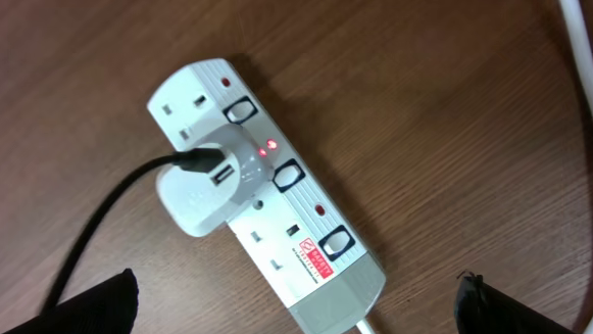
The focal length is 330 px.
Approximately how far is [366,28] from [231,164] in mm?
137

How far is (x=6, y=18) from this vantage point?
29.5 centimetres

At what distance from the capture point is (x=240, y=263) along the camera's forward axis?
0.25 meters

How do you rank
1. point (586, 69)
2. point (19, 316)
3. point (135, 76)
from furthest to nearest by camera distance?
1. point (19, 316)
2. point (135, 76)
3. point (586, 69)

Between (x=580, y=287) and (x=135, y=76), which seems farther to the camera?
(x=135, y=76)

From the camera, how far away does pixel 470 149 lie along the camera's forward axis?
0.22 metres

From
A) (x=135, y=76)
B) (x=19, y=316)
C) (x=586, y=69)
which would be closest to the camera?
(x=586, y=69)

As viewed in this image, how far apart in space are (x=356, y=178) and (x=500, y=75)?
0.12m

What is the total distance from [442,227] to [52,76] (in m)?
0.34

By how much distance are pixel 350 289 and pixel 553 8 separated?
22.1cm

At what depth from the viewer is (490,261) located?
21.6cm

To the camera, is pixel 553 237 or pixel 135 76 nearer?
pixel 553 237

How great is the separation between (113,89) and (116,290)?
237mm

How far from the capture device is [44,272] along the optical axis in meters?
0.29

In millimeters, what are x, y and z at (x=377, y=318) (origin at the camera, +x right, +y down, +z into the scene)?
(56, 106, 230)

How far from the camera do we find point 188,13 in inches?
10.24

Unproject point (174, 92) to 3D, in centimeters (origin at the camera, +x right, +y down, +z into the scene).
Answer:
(-8.6, -5.3, 23.4)

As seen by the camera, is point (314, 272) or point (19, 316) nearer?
point (314, 272)

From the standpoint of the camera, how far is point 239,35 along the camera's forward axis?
0.824 feet

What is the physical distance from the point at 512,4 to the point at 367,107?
11.3 cm

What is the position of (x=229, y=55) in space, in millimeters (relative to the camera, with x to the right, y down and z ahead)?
(-51, -85, 253)

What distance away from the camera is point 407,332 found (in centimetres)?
22.6

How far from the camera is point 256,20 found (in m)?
0.25
